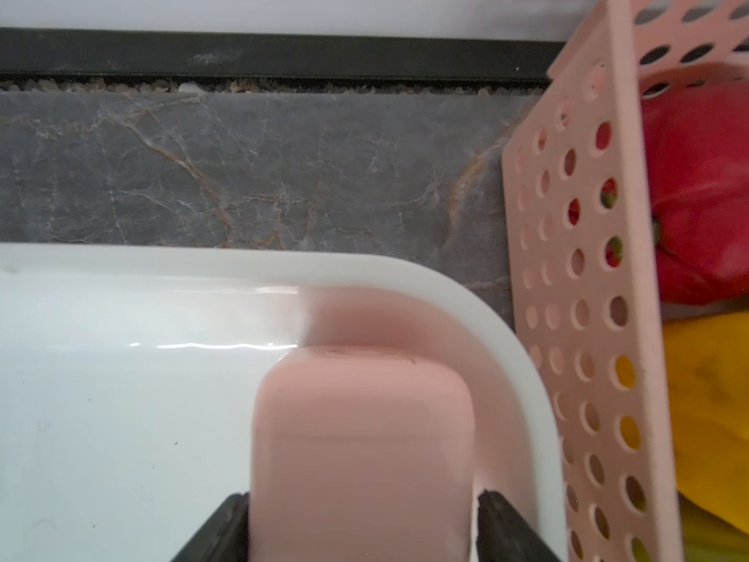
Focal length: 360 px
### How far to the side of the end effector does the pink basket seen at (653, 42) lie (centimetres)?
right: 8.9

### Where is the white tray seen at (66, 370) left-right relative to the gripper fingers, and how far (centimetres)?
left: 12.6

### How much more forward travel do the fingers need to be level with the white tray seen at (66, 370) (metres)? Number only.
0.058

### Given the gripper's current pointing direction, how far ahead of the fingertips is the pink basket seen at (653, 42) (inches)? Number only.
2.8

